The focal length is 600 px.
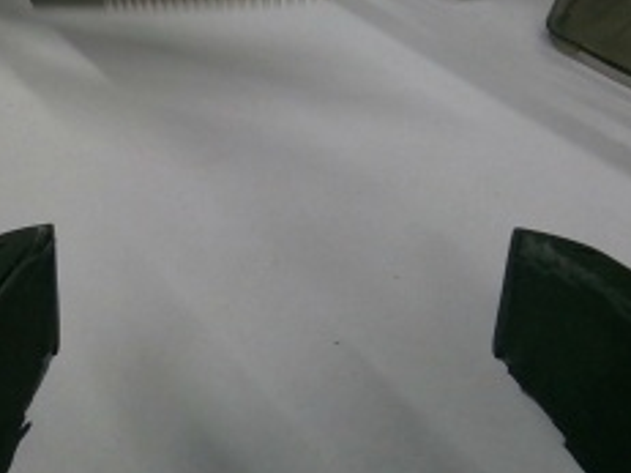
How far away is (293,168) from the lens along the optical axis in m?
0.162

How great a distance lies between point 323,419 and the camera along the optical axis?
0.125 meters

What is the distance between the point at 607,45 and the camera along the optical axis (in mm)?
183

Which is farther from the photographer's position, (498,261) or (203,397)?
(498,261)

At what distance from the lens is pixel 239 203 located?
155 millimetres

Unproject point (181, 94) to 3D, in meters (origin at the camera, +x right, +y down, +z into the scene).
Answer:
(-0.041, -0.044, 0.178)

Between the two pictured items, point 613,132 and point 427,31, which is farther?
point 427,31

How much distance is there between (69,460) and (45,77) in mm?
123

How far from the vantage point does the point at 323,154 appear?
16.6 centimetres

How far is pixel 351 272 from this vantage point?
0.475ft

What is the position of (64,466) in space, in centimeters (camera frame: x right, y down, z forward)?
(-5.1, 4.7, 11.5)

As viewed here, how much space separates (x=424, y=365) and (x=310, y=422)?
0.028 metres

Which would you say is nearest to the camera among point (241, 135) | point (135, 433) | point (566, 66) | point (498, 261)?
point (135, 433)

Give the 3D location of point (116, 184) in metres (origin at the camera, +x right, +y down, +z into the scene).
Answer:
(-0.055, -0.014, 0.157)

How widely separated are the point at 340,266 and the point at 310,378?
29 millimetres

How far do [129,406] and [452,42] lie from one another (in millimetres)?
146

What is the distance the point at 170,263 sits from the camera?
5.65 inches

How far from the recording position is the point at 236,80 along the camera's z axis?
18.2cm

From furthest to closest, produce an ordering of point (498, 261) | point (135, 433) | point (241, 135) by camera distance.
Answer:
point (241, 135) → point (498, 261) → point (135, 433)

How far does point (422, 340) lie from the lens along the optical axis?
0.136 meters

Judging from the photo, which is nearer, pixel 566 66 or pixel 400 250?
pixel 400 250

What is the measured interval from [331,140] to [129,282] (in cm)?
6.9

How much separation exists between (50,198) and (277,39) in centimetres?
9.0
